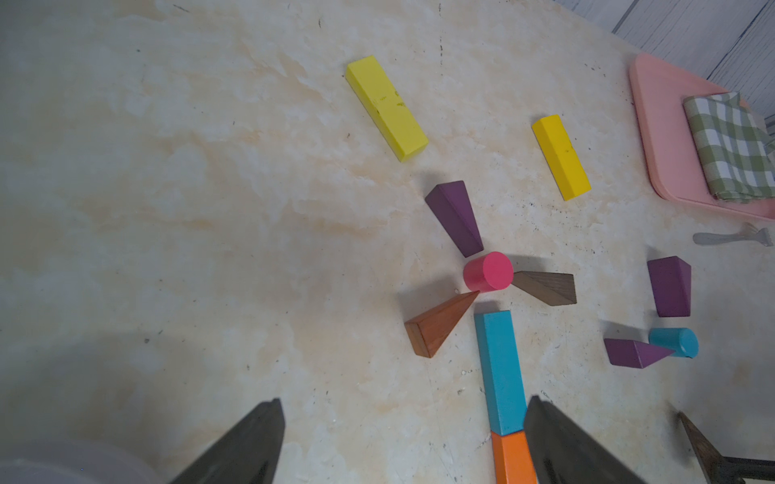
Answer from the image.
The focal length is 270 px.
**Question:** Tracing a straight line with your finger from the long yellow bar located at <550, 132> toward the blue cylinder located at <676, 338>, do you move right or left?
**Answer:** Right.

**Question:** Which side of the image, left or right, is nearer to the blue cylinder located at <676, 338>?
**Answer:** Right.

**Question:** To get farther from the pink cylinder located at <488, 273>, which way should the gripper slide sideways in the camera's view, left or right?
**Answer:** Left.

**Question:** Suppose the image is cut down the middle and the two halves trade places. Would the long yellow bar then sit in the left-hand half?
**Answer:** Yes.

